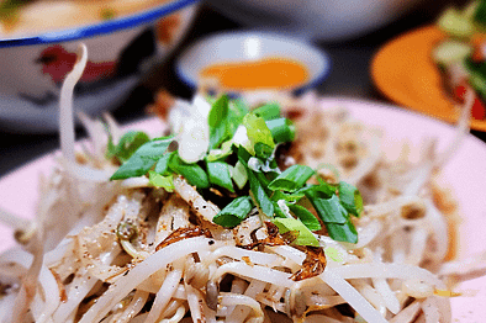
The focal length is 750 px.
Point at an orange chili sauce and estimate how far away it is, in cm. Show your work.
Position in the image: (257, 74)
Edges: (200, 74), (308, 73)
Apparent size = √((308 - 200)² + (74 - 73)²) = 108 px
True size ≈ 6.0 cm
Depth = focal length × true size / apparent size = 750 × 6.0 / 108 = 41.7 cm
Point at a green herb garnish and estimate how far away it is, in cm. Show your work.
Position in the image: (247, 174)
Edges: (126, 134), (360, 213)
Apparent size = √((360 - 126)² + (213 - 134)²) = 247 px
True size ≈ 8.6 cm
Depth = focal length × true size / apparent size = 750 × 8.6 / 247 = 26.1 cm
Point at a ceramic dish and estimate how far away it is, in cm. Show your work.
Position in the image: (251, 53)
Edges: (181, 53), (328, 58)
Apparent size = √((328 - 181)² + (58 - 53)²) = 147 px
True size ≈ 8.6 cm
Depth = focal length × true size / apparent size = 750 × 8.6 / 147 = 43.9 cm
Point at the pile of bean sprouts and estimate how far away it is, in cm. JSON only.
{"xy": [211, 294], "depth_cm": 24.7}
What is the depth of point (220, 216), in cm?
25.2
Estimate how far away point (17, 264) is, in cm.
27.3
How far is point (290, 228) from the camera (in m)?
0.247
